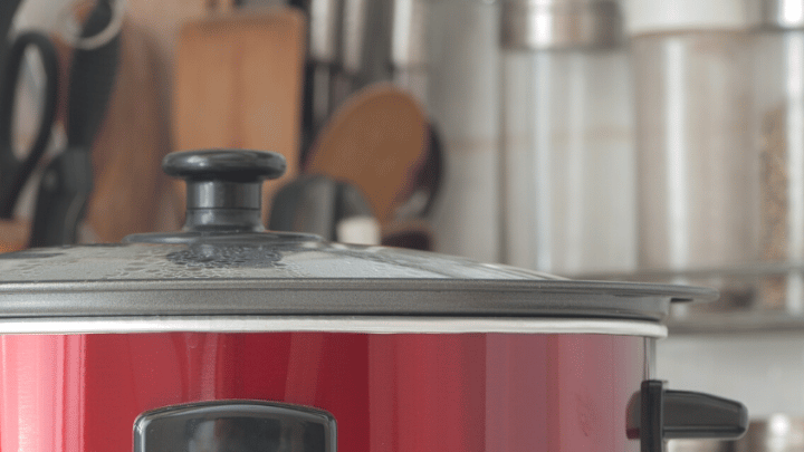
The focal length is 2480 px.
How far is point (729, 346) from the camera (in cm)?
150.1
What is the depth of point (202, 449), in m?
0.900
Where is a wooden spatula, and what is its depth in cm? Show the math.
Location: (241, 83)
Edges: (248, 10), (265, 209)
Apparent size = sqrt((265 - 248)^2 + (209 - 10)^2) = 200 px
True size: about 11.4 cm
Depth = focal length * true size / apparent size = 2480 * 11.4 / 200 = 141.4 cm
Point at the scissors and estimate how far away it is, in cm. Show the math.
Location: (9, 112)
Edges: (5, 217), (37, 31)
Apparent size = sqrt((37 - 5)^2 + (217 - 31)^2) = 189 px
True size: about 9.9 cm
Depth = focal length * true size / apparent size = 2480 * 9.9 / 189 = 129.9 cm
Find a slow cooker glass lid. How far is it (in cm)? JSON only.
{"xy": [223, 273], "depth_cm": 91.0}
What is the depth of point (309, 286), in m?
0.899
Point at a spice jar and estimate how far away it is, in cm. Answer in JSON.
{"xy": [565, 133], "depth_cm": 151.6}
